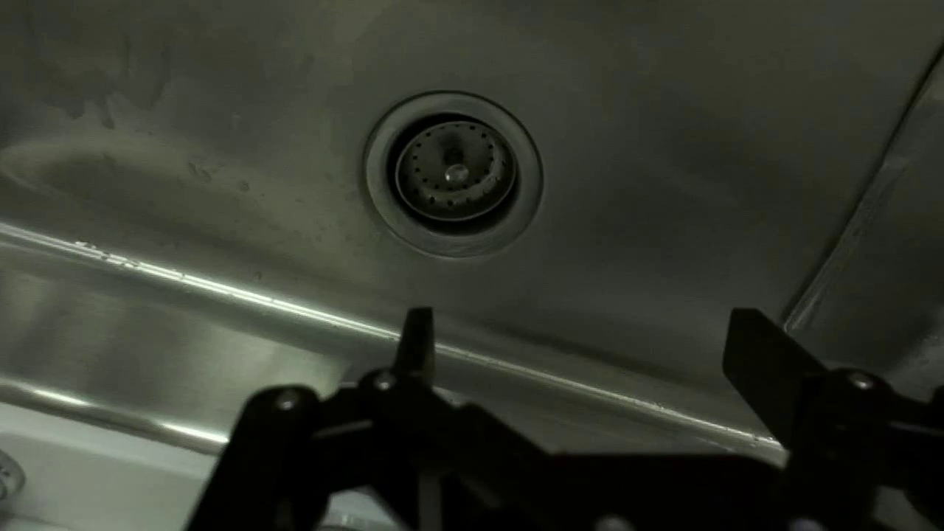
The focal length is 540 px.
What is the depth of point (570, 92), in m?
0.31
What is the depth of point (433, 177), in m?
0.36
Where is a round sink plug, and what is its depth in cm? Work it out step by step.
Location: (453, 170)
Endpoints: (395, 171), (515, 171)
Size in pixels = 515 − 395 = 120 px
True size ≈ 7.8 cm
Depth = focal length × true size ÷ size in pixels = 540 × 7.8 ÷ 120 = 35.1 cm
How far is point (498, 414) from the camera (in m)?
0.39
